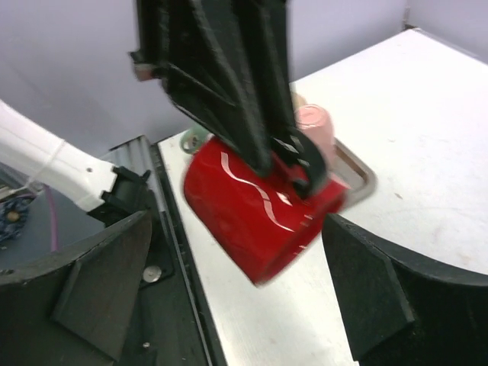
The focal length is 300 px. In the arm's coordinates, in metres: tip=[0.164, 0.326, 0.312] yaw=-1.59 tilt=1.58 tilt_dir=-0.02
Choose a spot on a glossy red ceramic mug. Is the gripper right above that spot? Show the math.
Glossy red ceramic mug: pixel (255, 215)
Where the gripper would land: (247, 242)
Gap right in the image: about 0.007 m
Gap up in the image: about 0.011 m
Image right, in the arm's axes = (cos(yaw), sin(yaw)) = (cos(-1.59), sin(-1.59)) = (-0.019, -1.000)
Image up, in the arm's axes = (-sin(yaw), cos(yaw)) = (1.000, -0.019)
Move = gap right * image right + gap up * image up = 0.007 * (-0.019, -1.000) + 0.011 * (1.000, -0.019) = (0.011, -0.007) m
Goal = tip + move = (0.164, 0.326) + (0.011, -0.007) = (0.175, 0.319) m
Length of the move = sqrt(0.011^2 + (-0.007)^2) = 0.013 m
Lined up (within 0.02 m)? 0.013 < 0.02, so yes
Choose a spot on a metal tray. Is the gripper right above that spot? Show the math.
Metal tray: pixel (349, 168)
Where the gripper would land: (247, 242)
Gap right in the image: about 0.125 m
Gap up in the image: about 0.285 m
Image right, in the arm's axes = (cos(yaw), sin(yaw)) = (cos(-1.59), sin(-1.59)) = (-0.019, -1.000)
Image up, in the arm's axes = (-sin(yaw), cos(yaw)) = (1.000, -0.019)
Move = gap right * image right + gap up * image up = 0.125 * (-0.019, -1.000) + 0.285 * (1.000, -0.019) = (0.283, -0.130) m
Goal = tip + move = (0.164, 0.326) + (0.283, -0.130) = (0.447, 0.196) m
Length of the move = sqrt(0.283^2 + (-0.130)^2) = 0.311 m
Lined up (within 0.02 m)? 0.311 >= 0.02, so no
